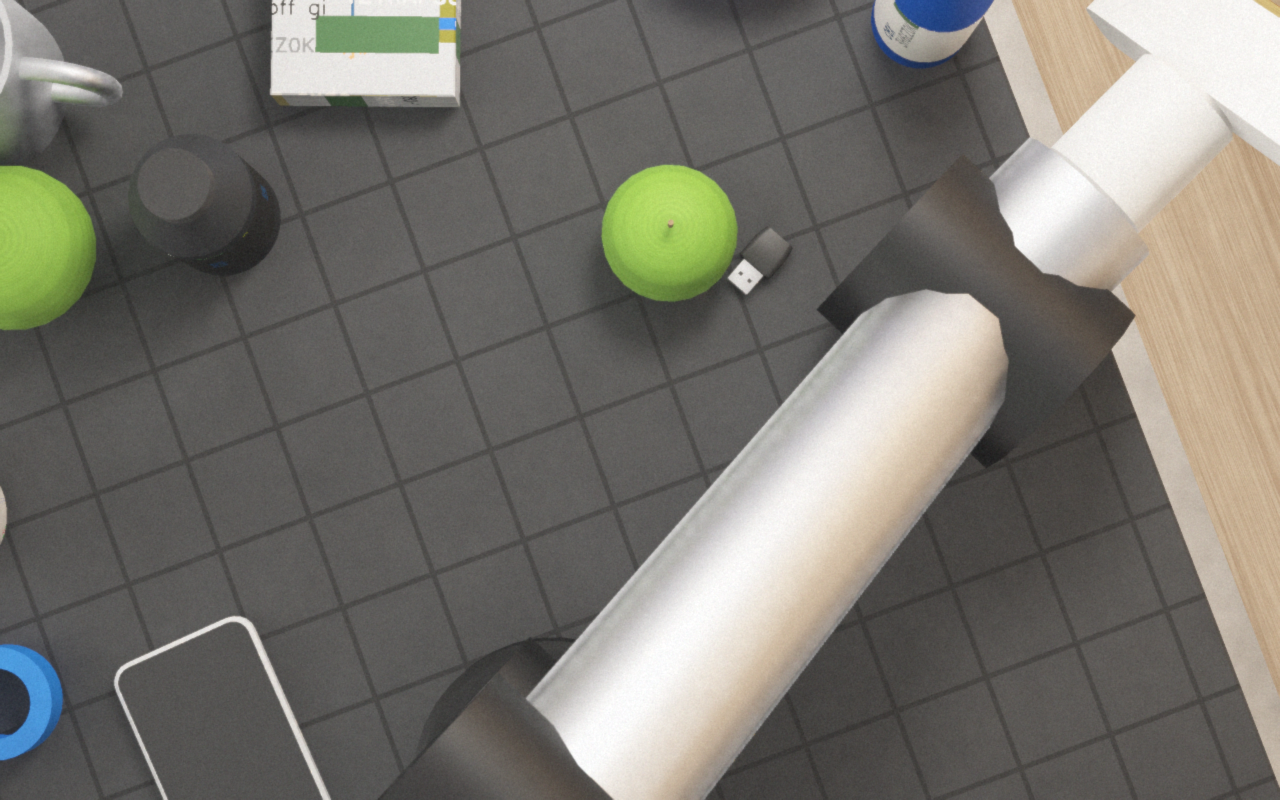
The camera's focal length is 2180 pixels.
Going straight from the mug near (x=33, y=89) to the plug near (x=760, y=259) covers 0.335 meters.
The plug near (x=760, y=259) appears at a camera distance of 1.009 meters.
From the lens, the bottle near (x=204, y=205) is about 0.911 meters away.
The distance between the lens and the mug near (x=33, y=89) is 0.966 meters.
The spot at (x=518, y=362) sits 1.015 meters from the camera.
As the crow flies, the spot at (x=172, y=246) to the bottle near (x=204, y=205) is 0.034 meters.
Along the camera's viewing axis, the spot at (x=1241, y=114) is 0.904 meters out.
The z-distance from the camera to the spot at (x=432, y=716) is 0.974 meters.
